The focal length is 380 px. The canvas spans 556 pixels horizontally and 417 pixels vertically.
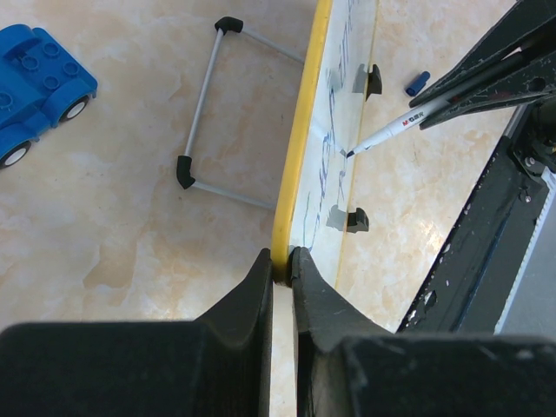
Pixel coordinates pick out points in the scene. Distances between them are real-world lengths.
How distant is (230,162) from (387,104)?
0.204m

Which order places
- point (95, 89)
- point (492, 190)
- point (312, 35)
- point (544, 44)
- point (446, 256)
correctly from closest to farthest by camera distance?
point (312, 35) < point (544, 44) < point (95, 89) < point (446, 256) < point (492, 190)

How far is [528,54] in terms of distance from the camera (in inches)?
7.84

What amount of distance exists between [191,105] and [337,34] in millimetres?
170

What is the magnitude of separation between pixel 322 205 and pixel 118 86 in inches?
7.49

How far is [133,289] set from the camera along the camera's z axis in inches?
10.55

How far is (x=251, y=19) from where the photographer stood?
13.54 inches

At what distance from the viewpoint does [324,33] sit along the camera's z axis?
0.145m

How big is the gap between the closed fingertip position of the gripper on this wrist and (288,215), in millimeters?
25

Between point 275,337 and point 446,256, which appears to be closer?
point 275,337

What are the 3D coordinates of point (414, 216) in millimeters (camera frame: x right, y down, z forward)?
(150, 9, 410)

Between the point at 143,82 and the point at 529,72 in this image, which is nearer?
the point at 529,72

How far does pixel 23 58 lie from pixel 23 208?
94 millimetres

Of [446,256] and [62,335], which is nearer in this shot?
[62,335]

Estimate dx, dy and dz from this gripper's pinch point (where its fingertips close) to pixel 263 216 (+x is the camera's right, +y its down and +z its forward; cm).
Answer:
(-1.5, -1.2, 17.3)

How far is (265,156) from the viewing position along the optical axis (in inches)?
12.98

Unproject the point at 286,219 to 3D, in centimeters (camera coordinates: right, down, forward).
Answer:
(0.3, 0.4, 13.2)

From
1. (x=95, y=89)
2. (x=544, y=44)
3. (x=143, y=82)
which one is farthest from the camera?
(x=143, y=82)

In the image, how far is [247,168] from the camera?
0.320 m

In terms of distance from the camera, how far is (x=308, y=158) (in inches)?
5.71

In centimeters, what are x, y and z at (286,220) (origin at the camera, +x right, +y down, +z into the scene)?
(0.3, 0.4, 13.2)

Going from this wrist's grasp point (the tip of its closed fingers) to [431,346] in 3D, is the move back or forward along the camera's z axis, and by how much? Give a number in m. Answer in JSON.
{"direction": "back", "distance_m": 0.116}

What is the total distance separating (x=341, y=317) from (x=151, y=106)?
25.8cm

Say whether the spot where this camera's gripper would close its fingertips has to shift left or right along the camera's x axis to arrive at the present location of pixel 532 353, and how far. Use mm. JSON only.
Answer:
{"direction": "right", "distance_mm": 20}

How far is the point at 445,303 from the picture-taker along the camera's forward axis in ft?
1.349

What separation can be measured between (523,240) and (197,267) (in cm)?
43.9

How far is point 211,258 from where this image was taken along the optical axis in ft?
0.977
